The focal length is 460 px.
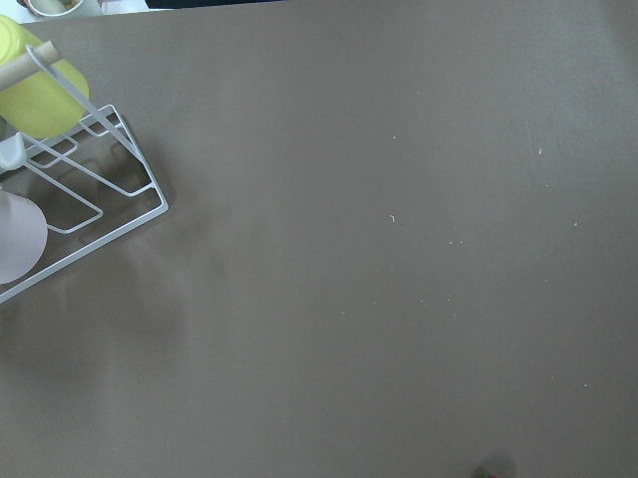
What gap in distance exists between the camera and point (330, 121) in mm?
487

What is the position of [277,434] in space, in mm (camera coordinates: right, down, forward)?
(-38, 174, 417)

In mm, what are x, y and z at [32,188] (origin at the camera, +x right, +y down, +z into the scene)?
(-299, -55, 482)

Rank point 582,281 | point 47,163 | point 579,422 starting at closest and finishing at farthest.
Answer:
point 579,422 < point 582,281 < point 47,163

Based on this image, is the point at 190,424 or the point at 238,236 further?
the point at 238,236

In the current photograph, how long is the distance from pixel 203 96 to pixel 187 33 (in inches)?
3.26

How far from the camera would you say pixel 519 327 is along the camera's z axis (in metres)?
0.43

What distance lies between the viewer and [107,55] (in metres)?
0.52

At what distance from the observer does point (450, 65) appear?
497 mm

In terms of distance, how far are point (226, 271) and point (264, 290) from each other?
1.67 inches

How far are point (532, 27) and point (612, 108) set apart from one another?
0.399 feet

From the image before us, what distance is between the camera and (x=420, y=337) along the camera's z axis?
431 mm

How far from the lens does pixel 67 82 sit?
1.149 ft

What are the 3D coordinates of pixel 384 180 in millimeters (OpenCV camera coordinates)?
(66, -62, 470)

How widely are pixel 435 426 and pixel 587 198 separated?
0.27 metres

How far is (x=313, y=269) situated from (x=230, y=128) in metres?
0.17

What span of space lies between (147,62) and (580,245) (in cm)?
49.2

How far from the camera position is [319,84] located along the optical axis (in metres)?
0.50

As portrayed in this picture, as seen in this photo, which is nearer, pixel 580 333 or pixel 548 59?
pixel 580 333

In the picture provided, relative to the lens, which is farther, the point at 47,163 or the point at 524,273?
the point at 47,163

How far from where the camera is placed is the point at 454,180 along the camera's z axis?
466mm

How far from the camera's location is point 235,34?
0.52m

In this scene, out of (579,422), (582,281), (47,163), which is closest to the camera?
(579,422)
